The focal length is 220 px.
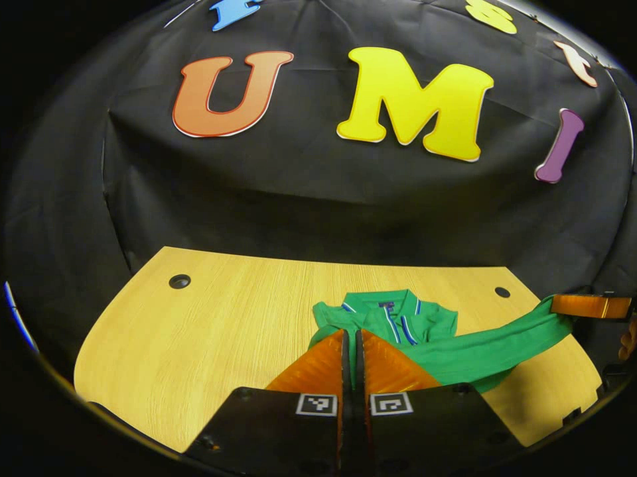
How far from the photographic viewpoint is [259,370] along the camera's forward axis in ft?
0.85

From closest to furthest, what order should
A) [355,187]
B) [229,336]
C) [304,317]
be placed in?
[229,336]
[304,317]
[355,187]

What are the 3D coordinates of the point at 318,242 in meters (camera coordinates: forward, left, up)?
(0.527, 0.000, -0.010)

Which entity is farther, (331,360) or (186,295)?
(186,295)

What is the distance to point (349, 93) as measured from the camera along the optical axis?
0.34m

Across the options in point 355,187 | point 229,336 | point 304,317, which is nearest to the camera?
point 229,336

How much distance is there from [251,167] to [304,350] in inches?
16.54

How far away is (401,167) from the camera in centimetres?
40.8

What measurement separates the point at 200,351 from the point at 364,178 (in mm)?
493

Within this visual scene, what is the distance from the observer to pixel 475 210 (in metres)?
0.44

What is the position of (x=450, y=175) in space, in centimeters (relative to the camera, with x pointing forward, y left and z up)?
(39.6, -29.3, 16.7)

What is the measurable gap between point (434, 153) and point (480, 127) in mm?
145

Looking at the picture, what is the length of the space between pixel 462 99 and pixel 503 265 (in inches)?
23.19

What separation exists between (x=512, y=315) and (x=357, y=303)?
394 mm

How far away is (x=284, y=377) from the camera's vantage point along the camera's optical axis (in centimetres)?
8.2

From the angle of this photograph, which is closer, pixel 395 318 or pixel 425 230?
pixel 395 318

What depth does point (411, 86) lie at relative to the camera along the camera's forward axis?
29.8 centimetres

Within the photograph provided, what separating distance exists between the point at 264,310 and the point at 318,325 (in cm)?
10.7

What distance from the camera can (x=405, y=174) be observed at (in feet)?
1.36

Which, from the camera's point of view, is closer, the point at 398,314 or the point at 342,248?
the point at 398,314

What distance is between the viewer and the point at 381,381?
7.3 cm

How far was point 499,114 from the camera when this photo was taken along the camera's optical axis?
274 mm

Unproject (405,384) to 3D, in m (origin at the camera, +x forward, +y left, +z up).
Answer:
(0.067, -0.036, -0.075)
